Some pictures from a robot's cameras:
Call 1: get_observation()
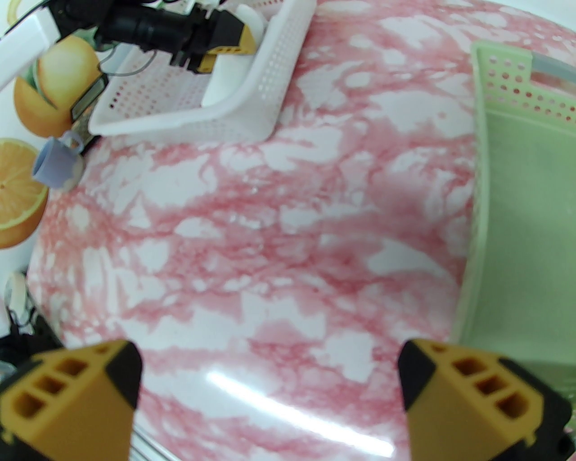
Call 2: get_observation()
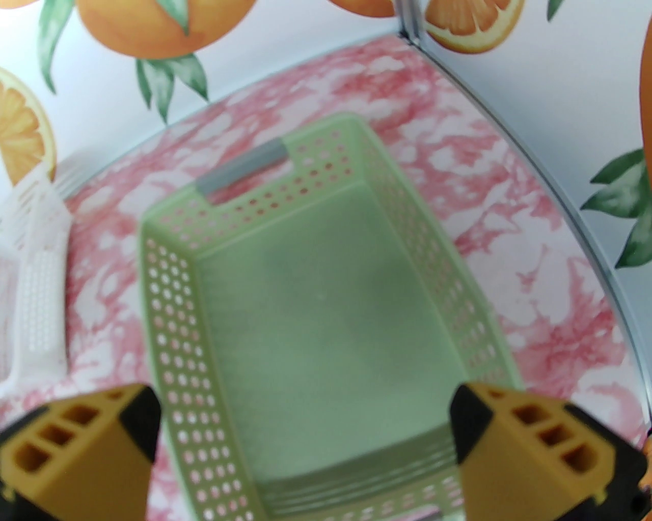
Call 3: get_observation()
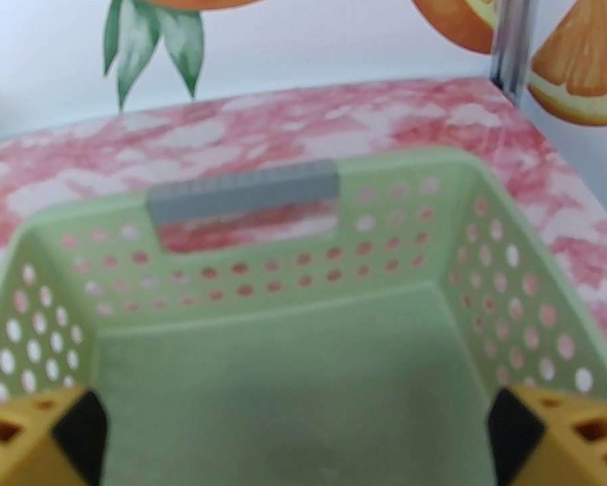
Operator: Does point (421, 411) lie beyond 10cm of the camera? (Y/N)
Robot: Y.
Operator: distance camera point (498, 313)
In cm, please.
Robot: 17.6cm.
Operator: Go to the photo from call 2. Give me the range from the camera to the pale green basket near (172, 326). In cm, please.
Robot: 25.0cm.
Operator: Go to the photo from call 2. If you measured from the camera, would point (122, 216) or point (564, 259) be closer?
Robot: Point (564, 259).
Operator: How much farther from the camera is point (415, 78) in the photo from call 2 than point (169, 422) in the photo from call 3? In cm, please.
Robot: 18.3cm.
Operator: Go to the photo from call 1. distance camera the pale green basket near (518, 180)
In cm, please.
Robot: 18.9cm.
